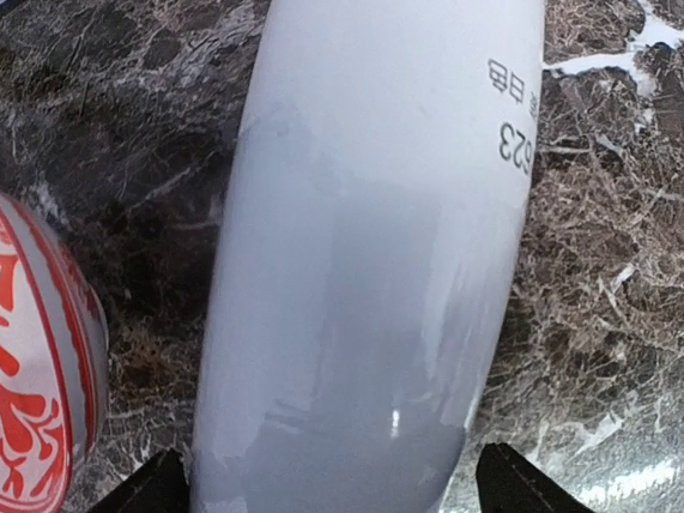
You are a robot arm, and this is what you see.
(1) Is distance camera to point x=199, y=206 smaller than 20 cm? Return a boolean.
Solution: true
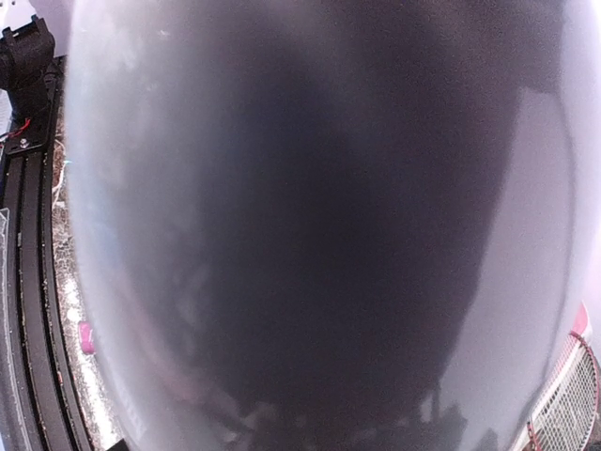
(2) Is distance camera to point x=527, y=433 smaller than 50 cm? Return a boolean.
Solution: true
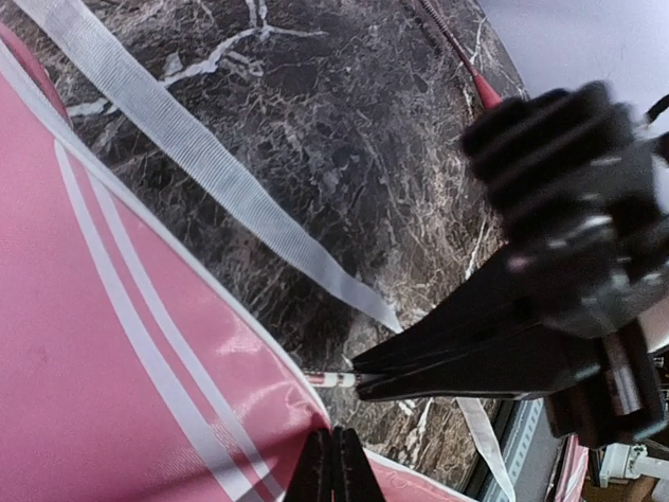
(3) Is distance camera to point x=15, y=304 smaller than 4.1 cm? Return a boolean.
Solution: false
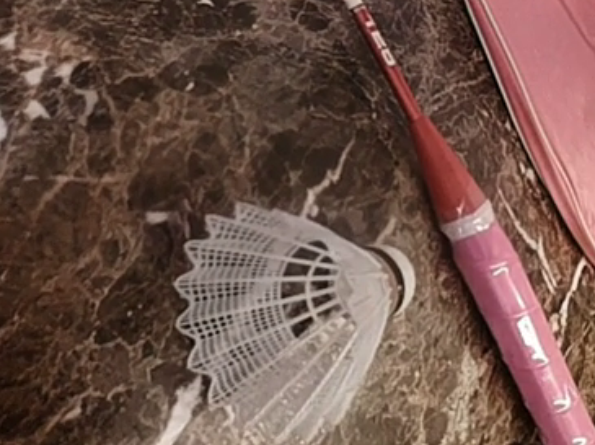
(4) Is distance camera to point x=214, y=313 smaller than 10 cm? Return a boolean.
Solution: false
